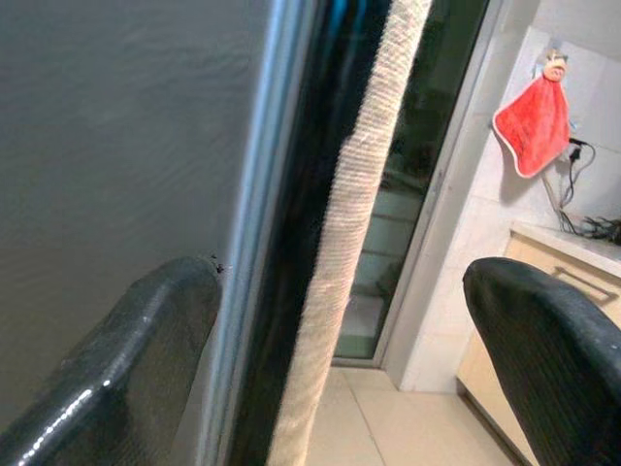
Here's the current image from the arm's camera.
Q1. How far is the surface at (489,246) from me, looking through this camera?
A1. About 121.7 cm.

Q2. Which has the larger distance to the camera, the surface at (527,398) or the surface at (309,299)?
A2. The surface at (309,299).

Q3. What's the camera's distance to the surface at (332,116)?
A3. About 10.4 cm.

Q4. Distance between the surface at (309,299) and the surface at (527,398) please
A4. About 6.6 cm.

Q5. distance between the surface at (332,116) and the surface at (233,29)?
A5. About 3.3 cm.

Q6. Is it the case that the surface at (372,46) lies farther from the camera than the surface at (577,173)? Write 1 for yes and 0 for no.
A6. 0

Q7. Give the depth of the surface at (233,29) relative to the camera.
A7. About 9.8 cm.

